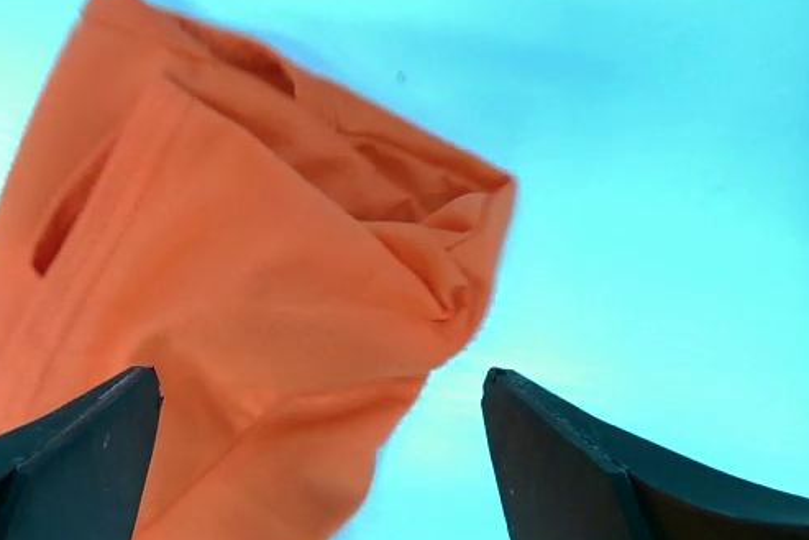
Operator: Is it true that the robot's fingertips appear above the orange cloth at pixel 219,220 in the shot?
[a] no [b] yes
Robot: [a]
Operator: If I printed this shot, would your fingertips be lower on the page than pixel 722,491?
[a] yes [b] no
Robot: [b]
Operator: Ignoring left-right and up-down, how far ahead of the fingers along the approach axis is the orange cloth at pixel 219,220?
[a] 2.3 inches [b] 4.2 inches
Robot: [a]
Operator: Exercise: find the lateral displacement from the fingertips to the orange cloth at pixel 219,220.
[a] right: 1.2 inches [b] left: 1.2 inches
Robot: [b]
